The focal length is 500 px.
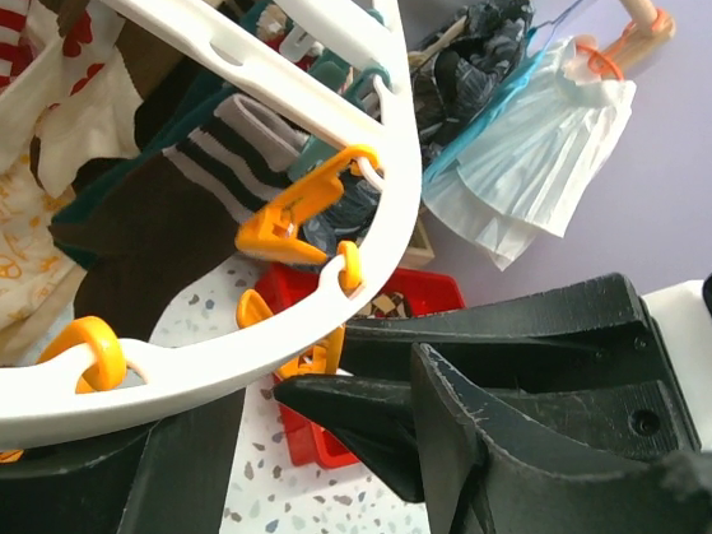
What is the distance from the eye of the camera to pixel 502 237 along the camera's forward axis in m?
0.719

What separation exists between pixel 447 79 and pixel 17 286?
468 mm

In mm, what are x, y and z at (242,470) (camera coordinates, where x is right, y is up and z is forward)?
(-132, -238, 575)

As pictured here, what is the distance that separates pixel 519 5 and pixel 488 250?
32.5 cm

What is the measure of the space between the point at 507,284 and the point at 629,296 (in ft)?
2.501

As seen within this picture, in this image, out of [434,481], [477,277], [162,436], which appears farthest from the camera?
[477,277]

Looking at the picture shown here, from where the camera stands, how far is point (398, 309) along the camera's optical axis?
0.891m

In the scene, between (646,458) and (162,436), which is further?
(646,458)

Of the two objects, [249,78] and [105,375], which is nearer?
[105,375]

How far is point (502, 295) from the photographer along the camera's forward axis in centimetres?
91.6

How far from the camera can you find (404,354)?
0.173 meters

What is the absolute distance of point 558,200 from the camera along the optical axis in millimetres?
663

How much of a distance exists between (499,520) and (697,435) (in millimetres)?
131

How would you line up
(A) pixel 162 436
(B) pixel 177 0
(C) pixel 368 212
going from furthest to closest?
(C) pixel 368 212
(B) pixel 177 0
(A) pixel 162 436

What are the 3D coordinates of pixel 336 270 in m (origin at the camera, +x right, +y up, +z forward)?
(-0.005, -0.001, 0.132)

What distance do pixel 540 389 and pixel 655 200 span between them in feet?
2.302

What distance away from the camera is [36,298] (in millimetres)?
475

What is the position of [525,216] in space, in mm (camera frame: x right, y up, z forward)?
(234, 70, 687)

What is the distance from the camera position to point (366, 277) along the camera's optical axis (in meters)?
0.134

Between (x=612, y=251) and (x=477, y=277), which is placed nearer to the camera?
(x=612, y=251)

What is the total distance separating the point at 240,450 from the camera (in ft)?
1.921

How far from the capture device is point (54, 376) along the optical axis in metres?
0.089

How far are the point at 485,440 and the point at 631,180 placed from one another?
82.9 centimetres
